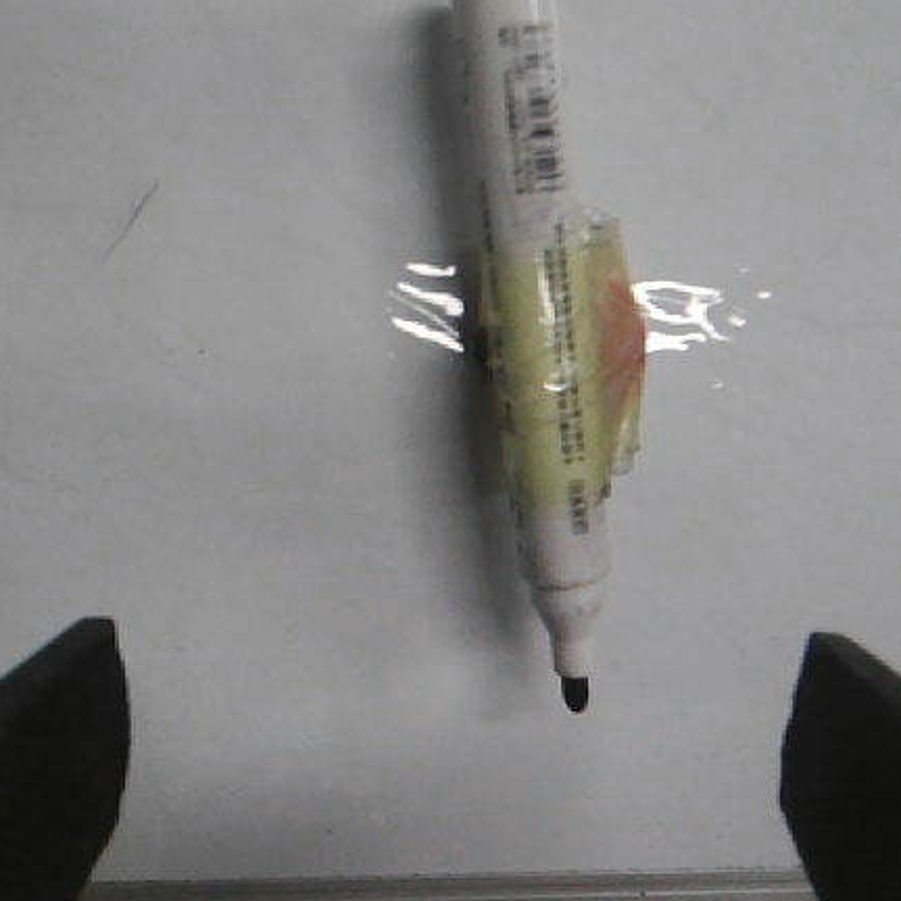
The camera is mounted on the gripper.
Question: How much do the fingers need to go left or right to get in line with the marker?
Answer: Right 1.7 cm

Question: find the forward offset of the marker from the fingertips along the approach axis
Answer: 6.5 cm

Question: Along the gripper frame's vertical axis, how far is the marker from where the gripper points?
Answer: Up 2.4 cm

